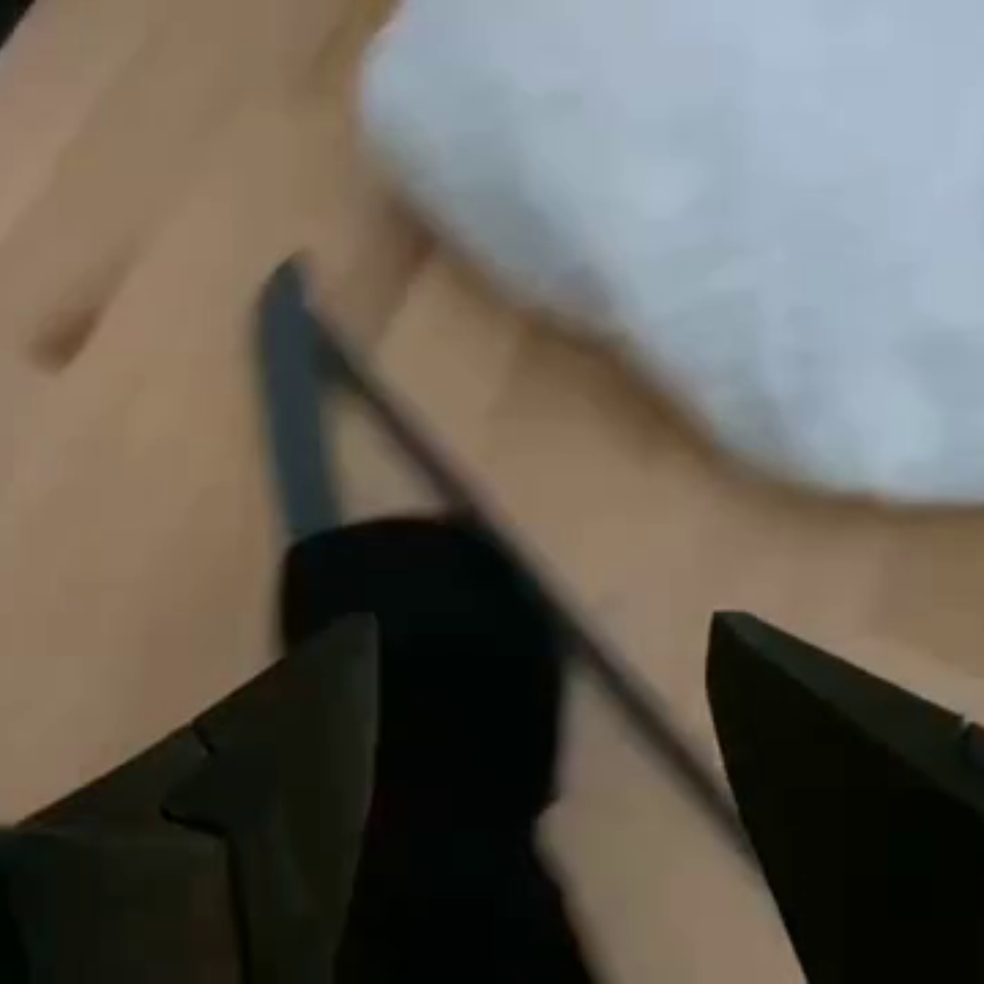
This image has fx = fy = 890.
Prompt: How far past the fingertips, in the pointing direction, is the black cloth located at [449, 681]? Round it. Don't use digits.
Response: fourteen centimetres

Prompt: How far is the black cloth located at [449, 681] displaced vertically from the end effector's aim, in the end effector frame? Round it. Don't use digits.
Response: nine centimetres down

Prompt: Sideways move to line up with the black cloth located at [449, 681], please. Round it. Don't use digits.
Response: one centimetre left

